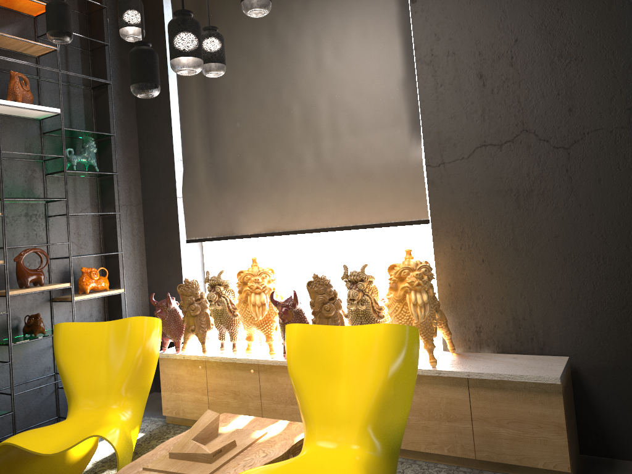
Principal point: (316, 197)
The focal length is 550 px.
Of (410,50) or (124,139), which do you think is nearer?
(410,50)

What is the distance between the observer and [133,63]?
228 centimetres

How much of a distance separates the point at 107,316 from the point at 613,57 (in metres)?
4.26

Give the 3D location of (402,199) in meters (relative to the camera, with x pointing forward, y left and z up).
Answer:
(3.70, -0.59, -0.01)

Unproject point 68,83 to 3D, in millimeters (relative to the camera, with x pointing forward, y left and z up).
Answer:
(4641, 2107, 968)

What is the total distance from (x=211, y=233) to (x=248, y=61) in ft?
4.73

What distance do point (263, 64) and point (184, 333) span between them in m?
2.12

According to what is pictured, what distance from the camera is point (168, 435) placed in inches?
147

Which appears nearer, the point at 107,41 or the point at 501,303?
the point at 501,303

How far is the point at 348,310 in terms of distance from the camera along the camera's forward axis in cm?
326

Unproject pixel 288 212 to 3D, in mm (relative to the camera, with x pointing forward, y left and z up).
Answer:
(4165, 210, -116)

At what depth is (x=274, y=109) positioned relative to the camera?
13.9ft

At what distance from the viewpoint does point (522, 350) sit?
10.2 ft

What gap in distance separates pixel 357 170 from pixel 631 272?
1.79 meters

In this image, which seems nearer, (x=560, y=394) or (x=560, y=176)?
(x=560, y=394)

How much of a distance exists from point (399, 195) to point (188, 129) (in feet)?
6.61

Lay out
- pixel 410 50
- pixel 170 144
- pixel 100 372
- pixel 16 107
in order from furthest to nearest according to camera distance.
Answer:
pixel 170 144
pixel 16 107
pixel 410 50
pixel 100 372

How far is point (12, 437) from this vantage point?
2.70m

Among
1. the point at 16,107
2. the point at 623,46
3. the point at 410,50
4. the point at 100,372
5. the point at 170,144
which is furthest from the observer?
the point at 170,144

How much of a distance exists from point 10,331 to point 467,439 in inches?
120

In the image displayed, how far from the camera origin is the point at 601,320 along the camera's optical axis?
2894mm

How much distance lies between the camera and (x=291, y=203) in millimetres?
4151

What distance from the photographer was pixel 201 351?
12.8 feet
